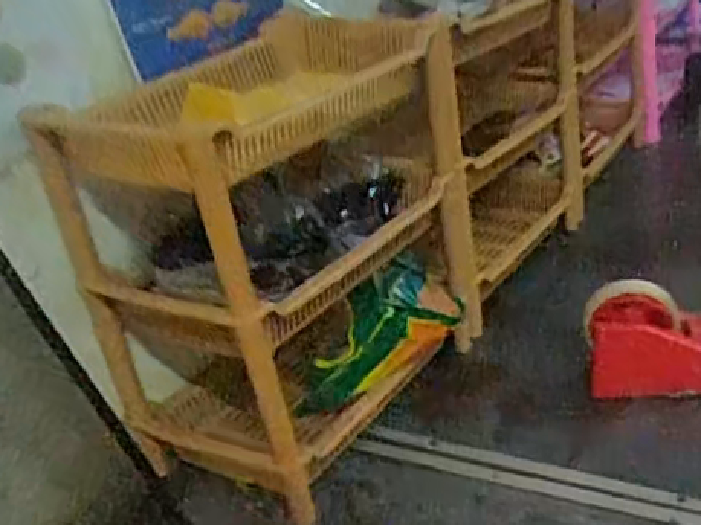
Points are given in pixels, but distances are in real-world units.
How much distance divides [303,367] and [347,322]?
0.069 m

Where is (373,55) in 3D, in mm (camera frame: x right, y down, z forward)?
(25, -203, 857)

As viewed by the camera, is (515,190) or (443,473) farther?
(515,190)

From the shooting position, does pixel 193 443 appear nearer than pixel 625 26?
Yes

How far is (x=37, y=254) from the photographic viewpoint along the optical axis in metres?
0.711

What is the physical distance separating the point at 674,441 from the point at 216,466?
0.407m

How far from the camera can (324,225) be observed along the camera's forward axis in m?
0.814

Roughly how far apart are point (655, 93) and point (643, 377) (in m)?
0.802

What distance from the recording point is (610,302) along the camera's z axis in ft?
2.488

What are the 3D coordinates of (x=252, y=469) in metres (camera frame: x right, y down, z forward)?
(-0.077, 0.172, 0.750)

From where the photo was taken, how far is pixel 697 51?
1.387 metres

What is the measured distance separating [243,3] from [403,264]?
291 millimetres

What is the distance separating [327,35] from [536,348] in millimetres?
384

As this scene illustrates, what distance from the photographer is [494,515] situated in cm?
68.7

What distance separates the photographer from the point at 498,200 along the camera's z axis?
110.0cm

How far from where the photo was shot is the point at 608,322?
0.763 m

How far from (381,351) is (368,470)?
0.358ft

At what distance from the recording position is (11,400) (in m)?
0.703

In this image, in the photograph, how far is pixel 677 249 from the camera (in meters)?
1.054

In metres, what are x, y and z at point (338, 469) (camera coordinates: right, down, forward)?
(-0.007, 0.175, 0.750)

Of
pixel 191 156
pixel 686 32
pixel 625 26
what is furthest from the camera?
pixel 686 32

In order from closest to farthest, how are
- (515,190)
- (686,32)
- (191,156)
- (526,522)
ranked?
(191,156) < (526,522) < (515,190) < (686,32)

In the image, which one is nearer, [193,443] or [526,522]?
[526,522]
